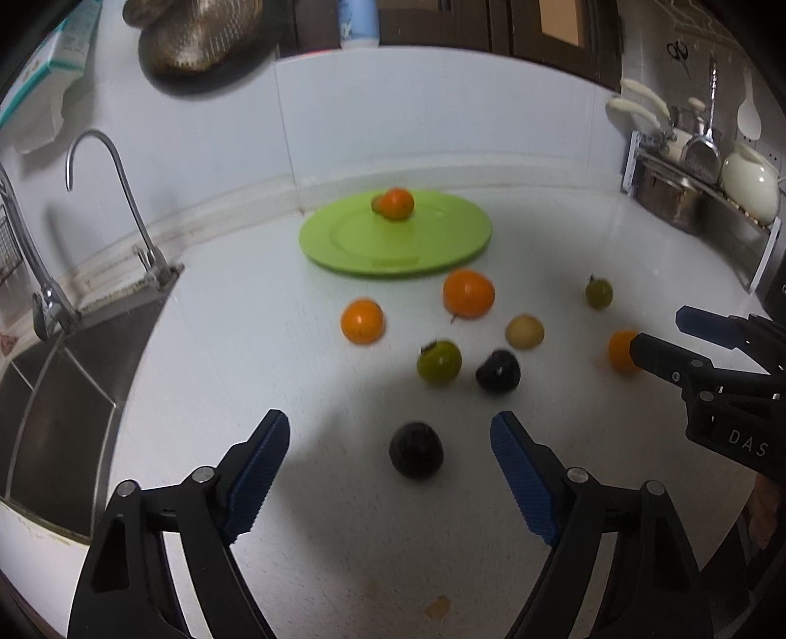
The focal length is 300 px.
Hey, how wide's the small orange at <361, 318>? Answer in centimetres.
3.0 cm
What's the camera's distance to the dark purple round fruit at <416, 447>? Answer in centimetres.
13.8 cm
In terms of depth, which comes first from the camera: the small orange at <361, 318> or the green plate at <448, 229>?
the small orange
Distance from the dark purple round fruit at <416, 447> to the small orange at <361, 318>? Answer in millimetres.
98 mm
